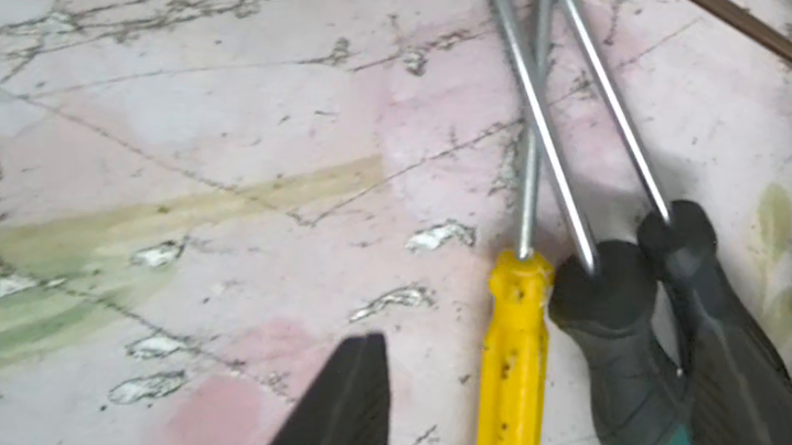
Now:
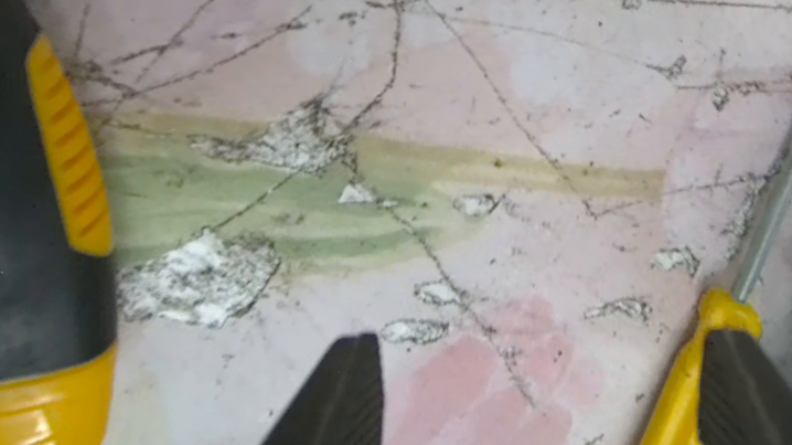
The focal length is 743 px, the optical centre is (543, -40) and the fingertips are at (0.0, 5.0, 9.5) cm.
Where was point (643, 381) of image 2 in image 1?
[460, 363]
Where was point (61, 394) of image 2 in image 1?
out of view
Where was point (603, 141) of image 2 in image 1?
[283, 150]
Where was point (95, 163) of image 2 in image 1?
out of view
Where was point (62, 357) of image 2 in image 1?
out of view
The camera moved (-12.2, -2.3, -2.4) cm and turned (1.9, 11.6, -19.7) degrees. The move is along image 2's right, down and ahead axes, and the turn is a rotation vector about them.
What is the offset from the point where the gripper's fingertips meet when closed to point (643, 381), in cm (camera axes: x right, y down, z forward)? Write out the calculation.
In image 1: (460, 363)
Lens distortion: small
Corrected for the turn = (460, 363) rotated by (-1.9, -11.6, 19.7) degrees = (152, 339)
Disparity in x = 152 − 643 = -491 px
Pixels from centre = 152 − 543 = -391 px
Depth = (focal length × move right − pixels from centre × move ahead) / disparity = (743 × (-12.2) − (-391) × (-2.4)) / (-491) = (-9064.6 − 938.4) / (-491) = -10003 / (-491) = 20.4 cm
Right of the camera ≈ 2.7 cm
Down from the camera ≈ 10.8 cm
From the fingertips = (right, down, depth) − fingertips = (2.7, 10.8, 20.4) − (0.0, 5.0, 9.5) = (2.7, 5.8, 10.9) cm
Is that point where the fingertips would close? no
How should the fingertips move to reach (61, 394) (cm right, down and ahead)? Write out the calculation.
In image 1: out of view, so can't triangulate
Depth by eye ≈ 11.6 cm
Right of the camera ≈ -7.5 cm
Down from the camera ≈ 6.4 cm
From the fingertips = (right, down, depth) − fingertips = (-7.5, 6.4, 11.6) − (0.0, 5.0, 9.5) = (-7.5, 1.4, 2.1) cm
Is that point where the fingertips would close? no
